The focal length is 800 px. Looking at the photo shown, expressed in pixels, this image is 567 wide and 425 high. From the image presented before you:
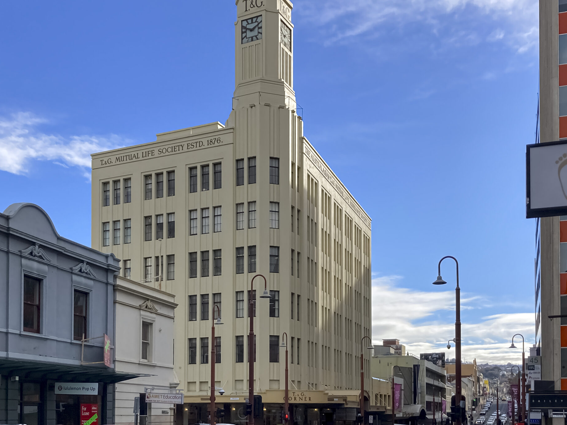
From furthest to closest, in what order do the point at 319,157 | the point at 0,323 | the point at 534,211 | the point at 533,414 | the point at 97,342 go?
1. the point at 319,157
2. the point at 533,414
3. the point at 97,342
4. the point at 0,323
5. the point at 534,211

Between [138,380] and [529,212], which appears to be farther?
[138,380]

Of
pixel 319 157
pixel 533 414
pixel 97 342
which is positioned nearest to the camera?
pixel 97 342

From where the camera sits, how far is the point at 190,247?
200 feet

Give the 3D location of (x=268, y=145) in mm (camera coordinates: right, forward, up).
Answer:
(-1129, 59522, 4914)

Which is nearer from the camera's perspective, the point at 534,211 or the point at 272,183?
the point at 534,211

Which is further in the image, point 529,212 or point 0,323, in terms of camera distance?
point 0,323

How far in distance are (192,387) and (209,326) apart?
461 cm

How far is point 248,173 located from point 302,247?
718 centimetres

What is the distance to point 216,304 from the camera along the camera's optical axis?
2063 inches

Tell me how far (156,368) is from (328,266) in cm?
3205

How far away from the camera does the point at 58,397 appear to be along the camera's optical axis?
98.7 feet

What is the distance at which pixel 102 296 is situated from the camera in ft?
111

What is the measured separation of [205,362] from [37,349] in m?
30.4

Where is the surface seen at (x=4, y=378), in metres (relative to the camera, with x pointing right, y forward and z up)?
(-9.18, 26.62, -5.47)

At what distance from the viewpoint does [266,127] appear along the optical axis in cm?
5995

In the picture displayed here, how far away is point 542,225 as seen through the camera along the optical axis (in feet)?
199

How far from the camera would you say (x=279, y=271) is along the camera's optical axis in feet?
192

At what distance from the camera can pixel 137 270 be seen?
208 feet

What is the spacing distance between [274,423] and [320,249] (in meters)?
15.4

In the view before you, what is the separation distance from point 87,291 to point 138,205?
31437 mm

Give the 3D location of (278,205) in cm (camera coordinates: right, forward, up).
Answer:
(-40, 5932, 48)

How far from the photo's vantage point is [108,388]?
3370cm
